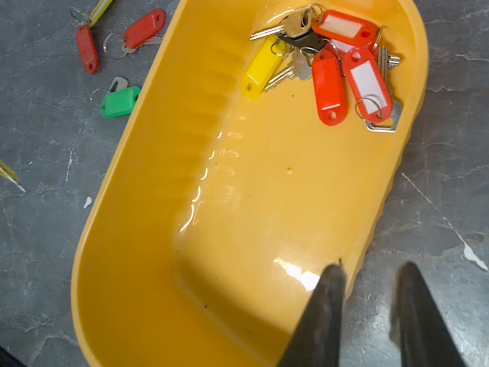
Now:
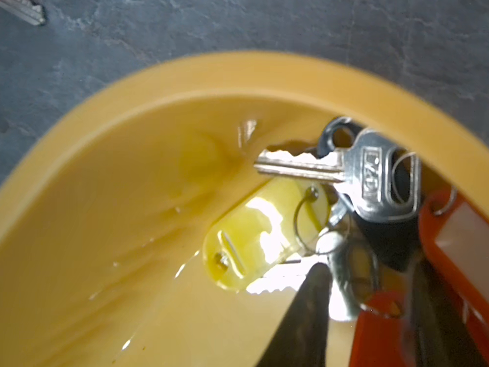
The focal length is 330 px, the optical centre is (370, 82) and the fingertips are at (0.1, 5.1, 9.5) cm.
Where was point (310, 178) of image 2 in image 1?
[272, 33]
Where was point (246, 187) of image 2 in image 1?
[251, 52]
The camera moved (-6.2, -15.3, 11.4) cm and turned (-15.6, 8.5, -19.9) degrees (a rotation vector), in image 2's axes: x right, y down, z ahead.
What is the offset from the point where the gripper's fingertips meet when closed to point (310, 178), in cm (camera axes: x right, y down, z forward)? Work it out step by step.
Same point in image 1: (272, 33)
Lens distortion: small
Without the rotation = (272, 33) rotated by (15.6, -8.5, 19.9) degrees = (247, -116)
Shift in y = -116 - 178 = -294 px
Pixels from centre = -116 - 82 = -198 px
Depth = (focal length * move down - pixels from centre * move ahead) / shift = (330 * (-15.3) - (-198) * 11.4) / (-294) = (-5049 - (-2257.2)) / (-294) = -2791.8 / (-294) = 9.5 cm
Right of the camera ≈ -1.7 cm
Down from the camera ≈ 2.6 cm
From the fingertips = (right, down, depth) - fingertips = (-1.7, 2.6, 9.5) - (0.1, 5.1, 9.5) = (-1.8, -2.5, 0.0) cm
Is that point where the fingertips would close? no
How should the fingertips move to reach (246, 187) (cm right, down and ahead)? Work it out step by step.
Same point in image 1: (251, 52)
Lens distortion: small
Without the rotation = (251, 52) rotated by (15.6, -8.5, 19.9) degrees = (217, -103)
Shift in y = -103 - 187 = -290 px
Pixels from centre = -103 - 82 = -185 px
Depth = (focal length * move down - pixels from centre * move ahead) / shift = (330 * (-15.3) - (-185) * 11.4) / (-290) = (-5049 - (-2109)) / (-290) = -2940 / (-290) = 10.1 cm
Right of the camera ≈ -3.8 cm
Down from the camera ≈ 3.0 cm
From the fingertips = (right, down, depth) - fingertips = (-3.8, 3.0, 10.1) - (0.1, 5.1, 9.5) = (-3.9, -2.1, 0.6) cm
Is that point where the fingertips would close? maybe
